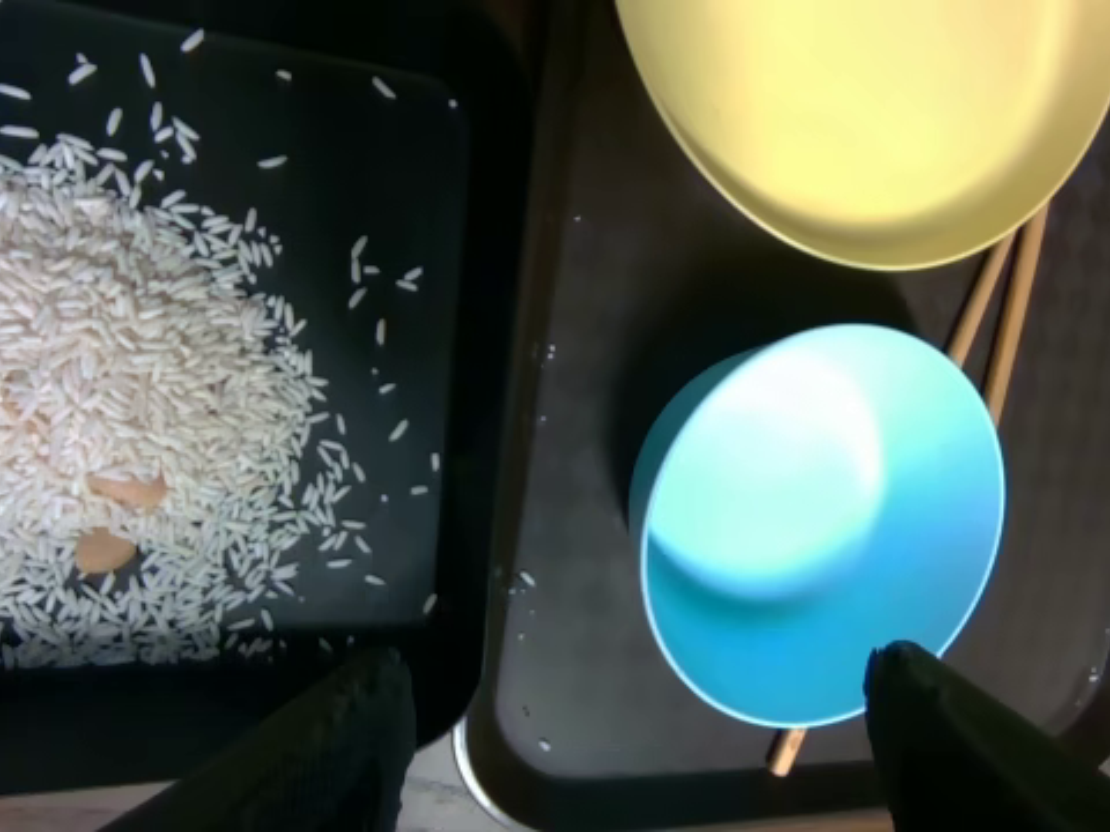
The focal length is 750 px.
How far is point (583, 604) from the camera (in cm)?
24.5
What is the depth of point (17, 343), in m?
0.179
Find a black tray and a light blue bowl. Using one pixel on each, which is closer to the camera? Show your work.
Black tray: at (45, 729), depth: about 18.2 cm
Light blue bowl: at (817, 493), depth: about 26.2 cm
Depths: 18.2 < 26.2
Closer to the camera: black tray
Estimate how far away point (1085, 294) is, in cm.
29.1
